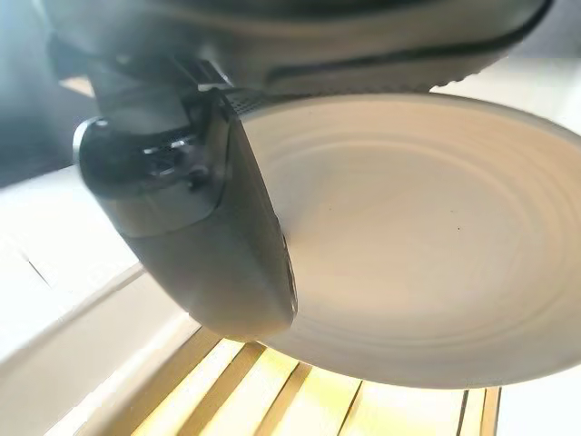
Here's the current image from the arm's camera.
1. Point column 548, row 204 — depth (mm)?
83mm
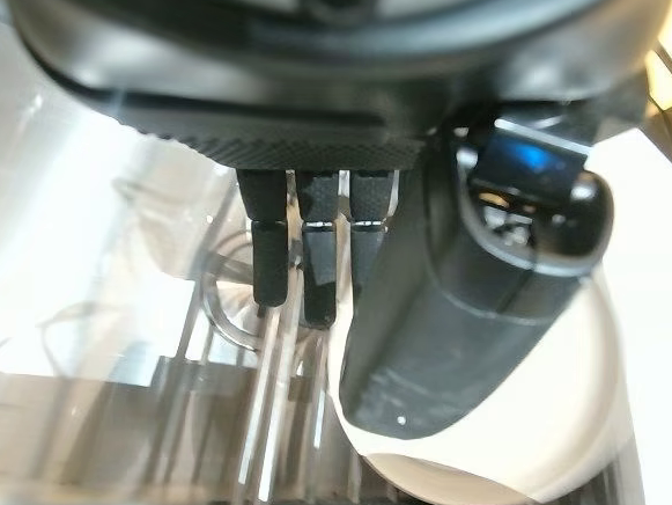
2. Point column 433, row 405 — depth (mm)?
69mm
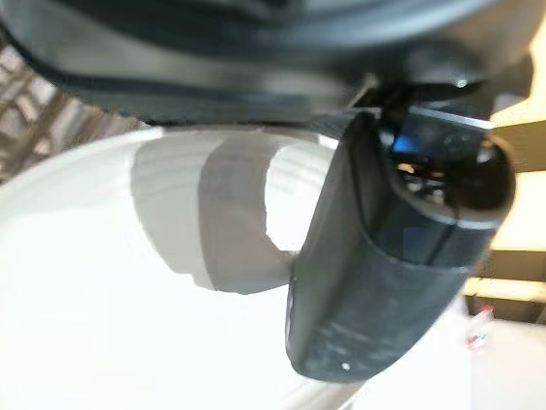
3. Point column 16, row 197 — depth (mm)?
94mm
